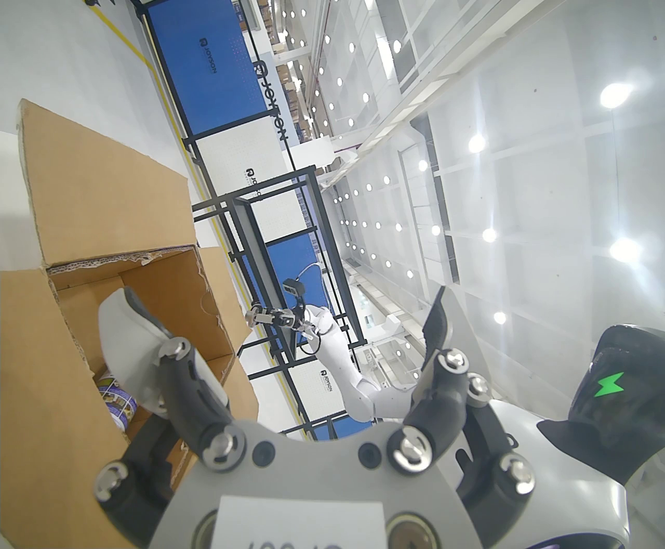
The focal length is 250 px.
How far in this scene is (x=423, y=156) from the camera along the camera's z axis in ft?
16.463

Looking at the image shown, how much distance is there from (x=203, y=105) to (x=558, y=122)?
15.246 feet

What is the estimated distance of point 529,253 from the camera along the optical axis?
3.990 m

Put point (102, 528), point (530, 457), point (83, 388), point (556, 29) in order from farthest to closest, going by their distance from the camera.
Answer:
point (556, 29)
point (530, 457)
point (83, 388)
point (102, 528)

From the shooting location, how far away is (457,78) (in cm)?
394.1

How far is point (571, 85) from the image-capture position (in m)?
2.885

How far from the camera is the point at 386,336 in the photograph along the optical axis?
6.853 m

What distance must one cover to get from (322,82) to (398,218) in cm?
439.4

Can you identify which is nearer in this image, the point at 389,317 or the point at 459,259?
the point at 459,259

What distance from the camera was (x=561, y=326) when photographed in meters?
3.878

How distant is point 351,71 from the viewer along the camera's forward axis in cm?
587.7

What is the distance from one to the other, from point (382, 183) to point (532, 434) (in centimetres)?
677.7

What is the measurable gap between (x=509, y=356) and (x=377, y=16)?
725.3cm

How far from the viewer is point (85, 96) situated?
135.4 cm

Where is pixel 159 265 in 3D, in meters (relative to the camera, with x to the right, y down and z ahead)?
(-0.297, -0.026, 0.461)

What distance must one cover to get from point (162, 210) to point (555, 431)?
28.87 inches

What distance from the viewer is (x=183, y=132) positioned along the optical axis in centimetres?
277.7

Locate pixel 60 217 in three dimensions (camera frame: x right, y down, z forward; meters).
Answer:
(-0.201, -0.049, 0.180)

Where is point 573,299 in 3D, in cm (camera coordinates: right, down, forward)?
(398.8, 31.6, 363.6)

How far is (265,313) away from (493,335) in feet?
19.248

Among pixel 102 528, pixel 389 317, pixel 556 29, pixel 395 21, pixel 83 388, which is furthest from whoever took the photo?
pixel 389 317

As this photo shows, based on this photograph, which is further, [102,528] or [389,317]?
[389,317]

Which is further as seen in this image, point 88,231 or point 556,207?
point 556,207
